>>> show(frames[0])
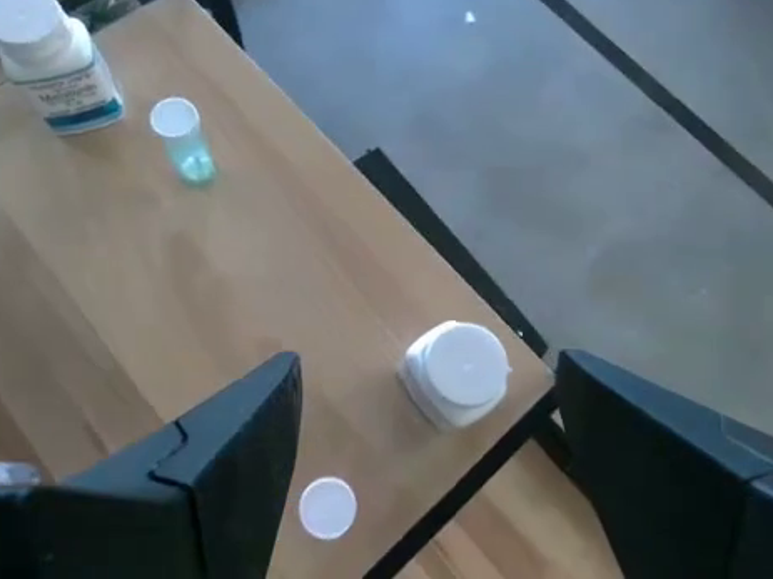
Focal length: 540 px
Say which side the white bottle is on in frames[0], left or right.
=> Left.
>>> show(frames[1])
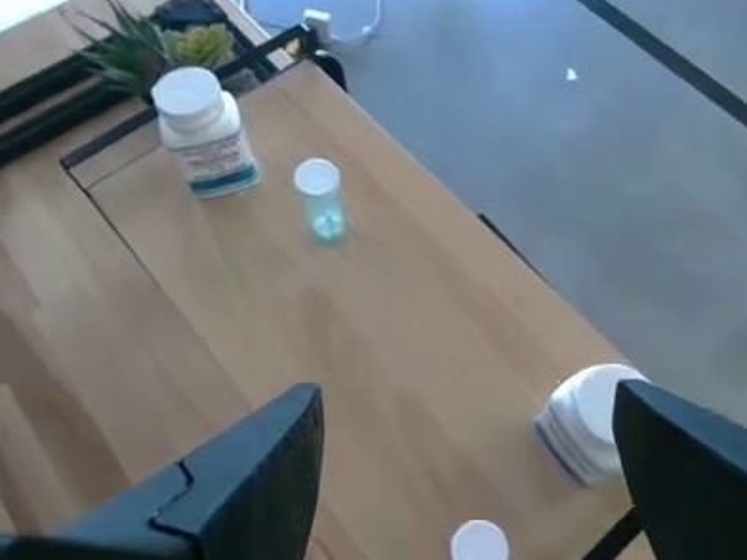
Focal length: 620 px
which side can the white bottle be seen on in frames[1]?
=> Left.
